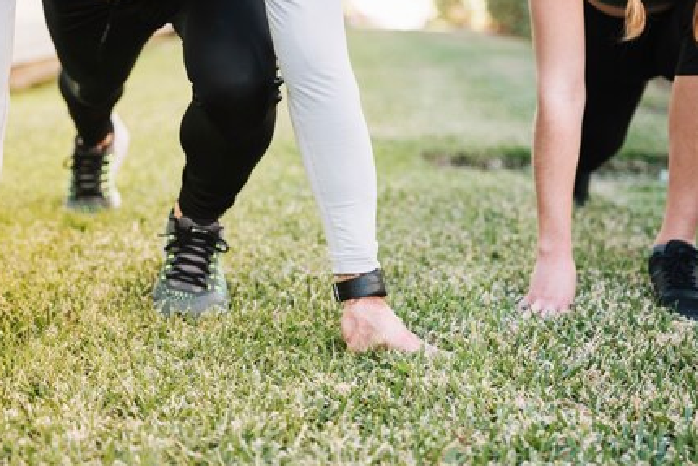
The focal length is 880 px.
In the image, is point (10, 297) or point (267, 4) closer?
point (267, 4)

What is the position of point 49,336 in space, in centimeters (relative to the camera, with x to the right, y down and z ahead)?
(-62, 22, 184)

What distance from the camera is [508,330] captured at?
192 centimetres

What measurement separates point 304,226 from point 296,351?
45.3 inches

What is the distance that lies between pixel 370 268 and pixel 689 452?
0.68m

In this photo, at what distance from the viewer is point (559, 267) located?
214cm

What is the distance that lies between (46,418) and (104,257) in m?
1.06

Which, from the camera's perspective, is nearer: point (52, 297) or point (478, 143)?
point (52, 297)

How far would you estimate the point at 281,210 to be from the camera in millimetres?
3165

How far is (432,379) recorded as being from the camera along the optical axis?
1628 millimetres

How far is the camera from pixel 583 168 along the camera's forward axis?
3198 millimetres

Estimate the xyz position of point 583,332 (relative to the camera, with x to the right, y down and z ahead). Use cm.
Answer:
(51, 22, 193)

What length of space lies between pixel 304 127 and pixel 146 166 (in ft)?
7.93

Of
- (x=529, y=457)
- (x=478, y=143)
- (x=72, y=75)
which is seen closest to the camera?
(x=529, y=457)

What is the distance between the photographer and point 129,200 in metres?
3.28

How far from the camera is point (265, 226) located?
115 inches

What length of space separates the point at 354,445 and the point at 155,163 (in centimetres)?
296

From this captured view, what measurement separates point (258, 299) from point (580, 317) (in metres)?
0.76

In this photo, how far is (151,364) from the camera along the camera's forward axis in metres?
1.70

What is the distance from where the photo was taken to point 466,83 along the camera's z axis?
8.73m

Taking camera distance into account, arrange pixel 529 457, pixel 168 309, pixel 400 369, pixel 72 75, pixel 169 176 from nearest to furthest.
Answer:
pixel 529 457
pixel 400 369
pixel 168 309
pixel 72 75
pixel 169 176

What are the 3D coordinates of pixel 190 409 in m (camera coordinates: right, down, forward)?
(-0.27, 0.30, 1.51)
